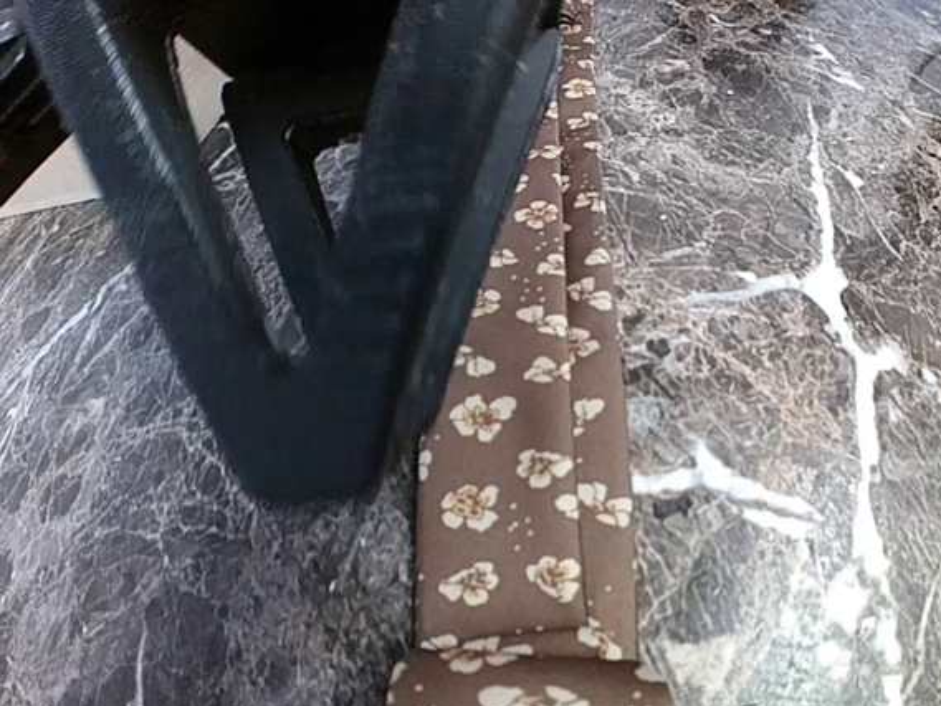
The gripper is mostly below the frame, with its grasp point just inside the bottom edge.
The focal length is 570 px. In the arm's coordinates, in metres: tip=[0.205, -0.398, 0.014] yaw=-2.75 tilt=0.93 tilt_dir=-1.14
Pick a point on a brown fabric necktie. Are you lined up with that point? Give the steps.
Brown fabric necktie: at (501, 620)
Spot straight below the gripper: (530, 699)
Error right in the picture ~ -0.004 m
Error up in the picture ~ 0.016 m
Picture right, in the arm's axes = (cos(yaw), sin(yaw)) = (cos(-2.75), sin(-2.75)) = (-0.924, -0.382)
Picture up, in the arm's axes = (-sin(yaw), cos(yaw)) = (0.382, -0.924)
Move = error right * picture right + error up * picture up = -0.004 * (-0.924, -0.382) + 0.016 * (0.382, -0.924) = (0.010, -0.013) m
Goal = tip + move = (0.205, -0.398) + (0.010, -0.013) = (0.215, -0.411) m
Length of the move = sqrt(0.010**2 + (-0.013)**2) = 0.016 m
Lined up (within 0.02 m)? 0.016 < 0.02, so yes
